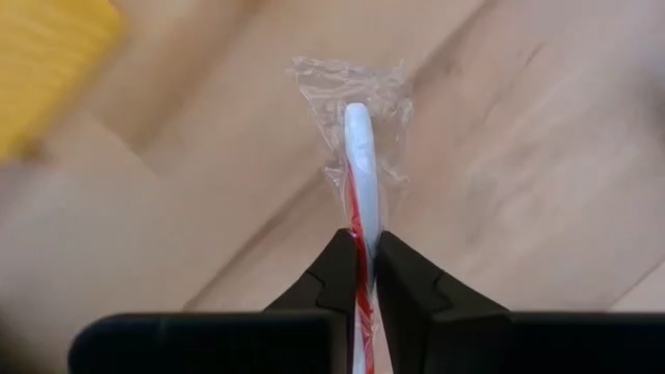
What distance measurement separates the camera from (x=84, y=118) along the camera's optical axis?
0.527 ft

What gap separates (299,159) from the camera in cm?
15.8

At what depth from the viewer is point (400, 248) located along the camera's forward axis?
0.294ft

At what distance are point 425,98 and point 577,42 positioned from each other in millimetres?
70

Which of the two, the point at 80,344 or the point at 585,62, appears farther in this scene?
the point at 585,62

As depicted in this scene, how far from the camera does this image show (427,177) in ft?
0.51

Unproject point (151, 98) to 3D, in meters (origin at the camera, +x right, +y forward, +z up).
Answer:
(-0.087, 0.158, 0.044)

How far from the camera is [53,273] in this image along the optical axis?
16.9cm

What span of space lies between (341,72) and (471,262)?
0.11m

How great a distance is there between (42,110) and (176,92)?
0.210ft

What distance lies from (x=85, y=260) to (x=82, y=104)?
0.252 feet

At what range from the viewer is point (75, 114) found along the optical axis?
16.1 cm

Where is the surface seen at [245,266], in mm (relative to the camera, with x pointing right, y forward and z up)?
(-44, 164, -37)

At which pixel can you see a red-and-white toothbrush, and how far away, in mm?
(357, 156), 110 mm

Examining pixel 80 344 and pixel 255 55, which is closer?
pixel 80 344

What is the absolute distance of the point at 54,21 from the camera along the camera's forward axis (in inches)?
5.41

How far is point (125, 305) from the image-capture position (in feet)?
0.55
